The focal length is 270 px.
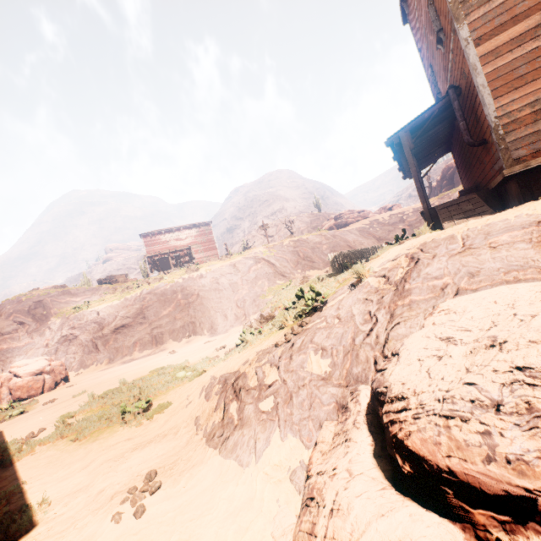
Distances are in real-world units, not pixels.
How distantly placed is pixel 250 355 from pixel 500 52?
893 centimetres

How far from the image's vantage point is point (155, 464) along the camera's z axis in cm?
439

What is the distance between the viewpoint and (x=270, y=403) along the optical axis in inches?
161

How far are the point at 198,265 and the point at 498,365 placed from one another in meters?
31.0

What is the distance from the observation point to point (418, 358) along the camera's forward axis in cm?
228

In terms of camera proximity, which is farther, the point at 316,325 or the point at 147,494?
the point at 316,325

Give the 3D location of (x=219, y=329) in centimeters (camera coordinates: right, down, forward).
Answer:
(-377, 433, 1994)

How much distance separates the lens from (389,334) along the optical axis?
3420 millimetres

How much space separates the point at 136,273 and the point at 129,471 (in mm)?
68181

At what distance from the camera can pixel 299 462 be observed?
315 cm

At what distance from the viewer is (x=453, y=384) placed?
5.55ft

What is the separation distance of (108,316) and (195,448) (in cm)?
2068

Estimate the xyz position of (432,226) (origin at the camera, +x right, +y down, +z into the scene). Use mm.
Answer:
(5241, -1409, 8758)

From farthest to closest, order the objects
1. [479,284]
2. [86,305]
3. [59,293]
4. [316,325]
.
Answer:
[59,293]
[86,305]
[316,325]
[479,284]

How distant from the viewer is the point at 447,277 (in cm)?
331

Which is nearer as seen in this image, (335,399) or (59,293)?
(335,399)

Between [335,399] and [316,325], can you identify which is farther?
[316,325]

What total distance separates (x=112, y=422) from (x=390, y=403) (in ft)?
23.8

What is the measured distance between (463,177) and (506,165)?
7.02m

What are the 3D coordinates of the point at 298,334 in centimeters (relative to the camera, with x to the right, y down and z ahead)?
(55, 124, 525)

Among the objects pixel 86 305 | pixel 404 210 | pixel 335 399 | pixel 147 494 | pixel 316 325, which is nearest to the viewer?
pixel 335 399

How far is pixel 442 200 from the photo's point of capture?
3027cm

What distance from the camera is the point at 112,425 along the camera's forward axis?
6664 millimetres
